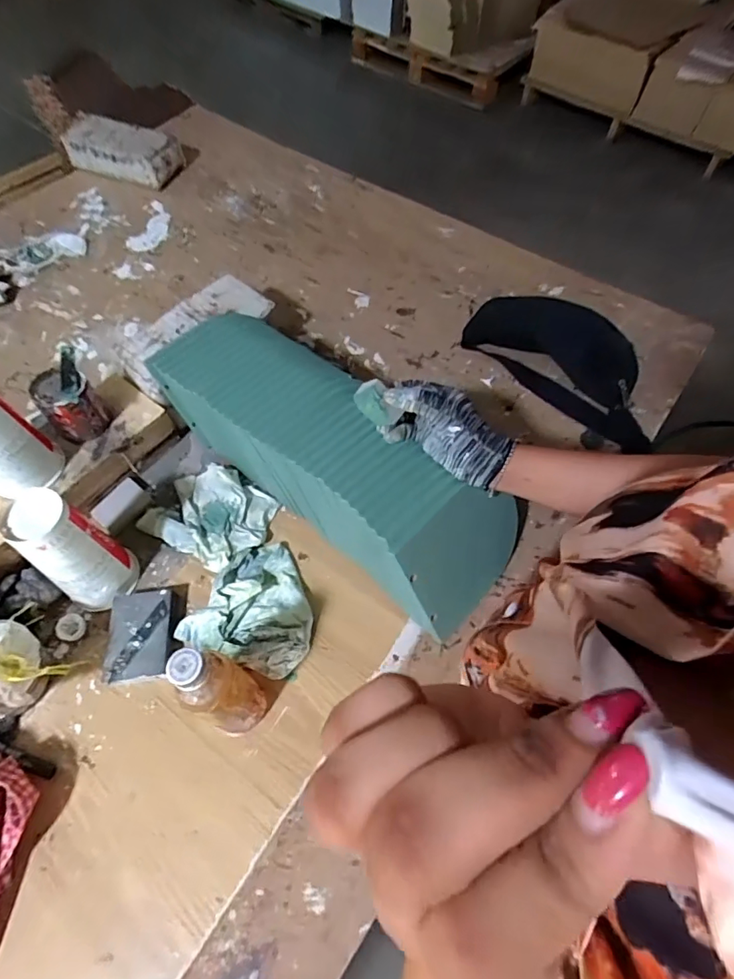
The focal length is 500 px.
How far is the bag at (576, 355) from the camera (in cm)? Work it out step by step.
Edges: (467, 322), (652, 449)
True size ~ 33.8 cm
Size in pixels = sqrt((652 - 467)**2 + (449 - 322)**2) = 224 px
Distance from the camera = focal length * true size / size in pixels = 500 * 33.8 / 224 = 75.4 cm
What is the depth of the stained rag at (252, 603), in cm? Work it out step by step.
Edges: (283, 543), (198, 650)
True size ~ 15.9 cm
Size in pixels = sqrt((283 - 198)**2 + (650 - 543)**2) = 137 px
Distance from the camera = focal length * true size / size in pixels = 500 * 15.9 / 137 = 58.0 cm
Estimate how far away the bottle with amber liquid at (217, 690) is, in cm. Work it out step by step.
Edges: (169, 657), (263, 718)
True size ~ 10.5 cm
Size in pixels = sqrt((263 - 169)**2 + (718 - 657)**2) = 112 px
Distance from the camera = focal length * true size / size in pixels = 500 * 10.5 / 112 = 46.9 cm
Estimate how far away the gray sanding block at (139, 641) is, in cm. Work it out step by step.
Edges: (145, 590), (145, 678)
True size ~ 10.2 cm
Size in pixels = 678 - 590 = 88 px
Distance from the camera = focal length * true size / size in pixels = 500 * 10.2 / 88 = 58.0 cm
